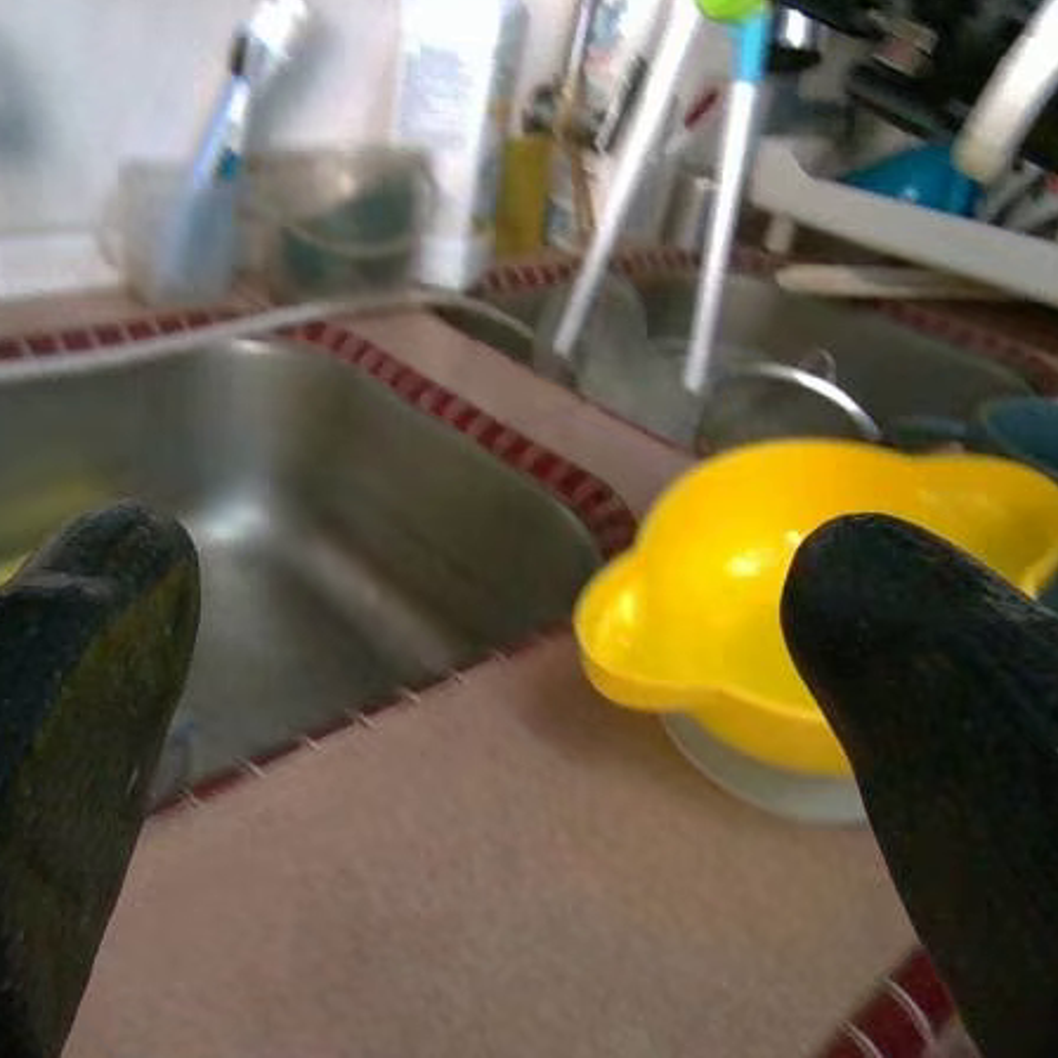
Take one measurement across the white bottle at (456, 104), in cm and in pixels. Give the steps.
True size ≈ 7.5 cm
Edges: (396, 101), (509, 108)
Size in pixels = √((509 - 396)² + (108 - 101)²) = 113 px
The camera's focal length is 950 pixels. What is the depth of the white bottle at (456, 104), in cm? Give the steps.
Distance = focal length × true size / size in pixels = 950 × 7.5 / 113 = 63.1 cm
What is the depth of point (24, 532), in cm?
55.1
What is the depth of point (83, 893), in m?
0.073
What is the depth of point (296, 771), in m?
0.279
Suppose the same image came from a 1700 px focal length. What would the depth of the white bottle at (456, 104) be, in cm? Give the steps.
Distance = focal length × true size / size in pixels = 1700 × 7.5 / 113 = 112.8 cm
